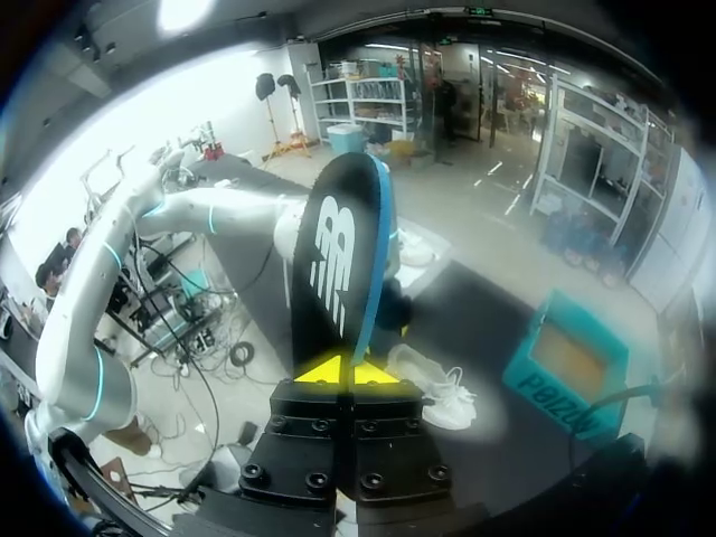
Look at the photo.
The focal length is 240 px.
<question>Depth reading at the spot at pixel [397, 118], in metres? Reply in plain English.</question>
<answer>About 3.02 m.</answer>
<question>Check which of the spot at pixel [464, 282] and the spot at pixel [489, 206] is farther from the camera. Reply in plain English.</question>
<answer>The farther one is the spot at pixel [489, 206].</answer>
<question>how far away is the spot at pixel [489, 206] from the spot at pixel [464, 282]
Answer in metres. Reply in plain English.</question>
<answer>I'd say 2.23 m.</answer>
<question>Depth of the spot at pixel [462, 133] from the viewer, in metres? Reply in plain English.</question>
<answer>Approximately 4.42 m.</answer>
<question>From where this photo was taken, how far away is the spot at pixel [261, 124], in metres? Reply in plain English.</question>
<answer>That's 3.73 m.</answer>
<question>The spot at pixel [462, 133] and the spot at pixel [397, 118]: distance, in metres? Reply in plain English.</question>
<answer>It's about 2.53 m.</answer>
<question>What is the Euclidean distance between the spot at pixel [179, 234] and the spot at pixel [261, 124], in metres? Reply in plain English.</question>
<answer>Roughly 2.64 m in a straight line.</answer>
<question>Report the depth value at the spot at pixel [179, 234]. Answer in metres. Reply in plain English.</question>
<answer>About 2.71 m from the camera.</answer>
